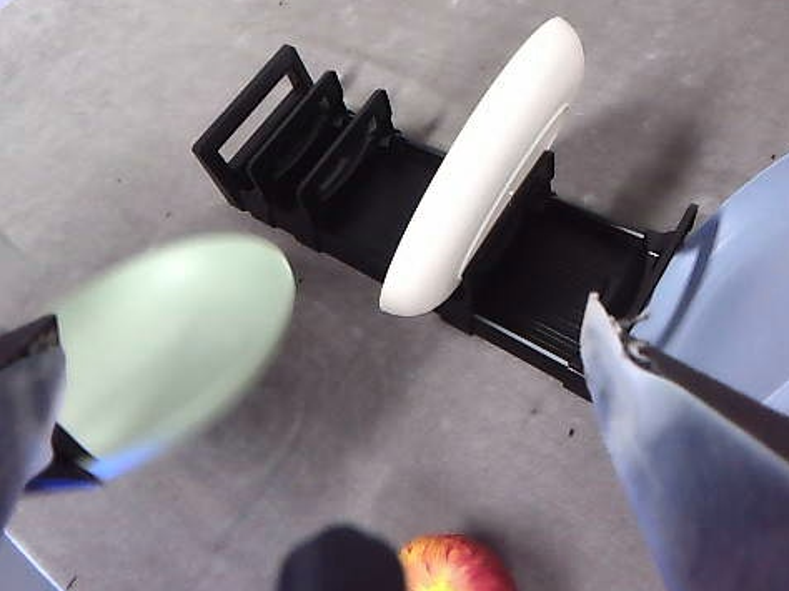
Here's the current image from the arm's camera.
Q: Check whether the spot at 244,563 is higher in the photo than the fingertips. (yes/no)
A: no
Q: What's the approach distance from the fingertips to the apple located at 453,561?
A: 16.4 centimeters
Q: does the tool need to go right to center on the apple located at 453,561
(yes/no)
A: yes
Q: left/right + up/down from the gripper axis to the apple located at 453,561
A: right 6.1 centimeters, then down 23.1 centimeters
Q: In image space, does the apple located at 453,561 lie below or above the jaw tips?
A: below
